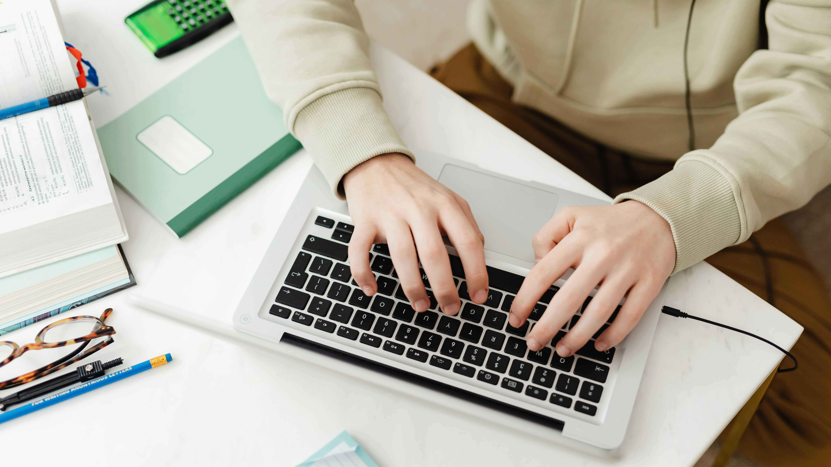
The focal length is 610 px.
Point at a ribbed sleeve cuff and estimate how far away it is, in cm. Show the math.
Pixel: (692, 210)
Edges: (662, 177), (725, 245)
Span in pixels = sqrt((725 - 662)^2 + (245 - 177)^2) = 93 px
True span: about 7.6 cm
Depth = focal length * true span / span in pixels = 610 * 7.6 / 93 = 49.8 cm
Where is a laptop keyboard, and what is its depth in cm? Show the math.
Pixel: (436, 332)
Edges: (287, 274), (611, 386)
Span in pixels = sqrt((611 - 287)^2 + (386 - 274)^2) = 343 px
True span: about 26.8 cm
Depth = focal length * true span / span in pixels = 610 * 26.8 / 343 = 47.7 cm
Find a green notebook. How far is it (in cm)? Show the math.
Pixel: (198, 140)
Edges: (128, 191), (264, 91)
Span in pixels = sqrt((264 - 128)^2 + (191 - 91)^2) = 169 px
True span: about 15.8 cm
Depth = focal length * true span / span in pixels = 610 * 15.8 / 169 = 57.0 cm
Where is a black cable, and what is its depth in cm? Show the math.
Pixel: (764, 340)
Edges: (662, 307), (799, 363)
Span in pixels = sqrt((799 - 662)^2 + (363 - 307)^2) = 148 px
True span: about 12.0 cm
Depth = focal length * true span / span in pixels = 610 * 12.0 / 148 = 49.5 cm
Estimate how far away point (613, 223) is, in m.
0.49
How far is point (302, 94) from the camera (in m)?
0.55
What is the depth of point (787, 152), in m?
0.52
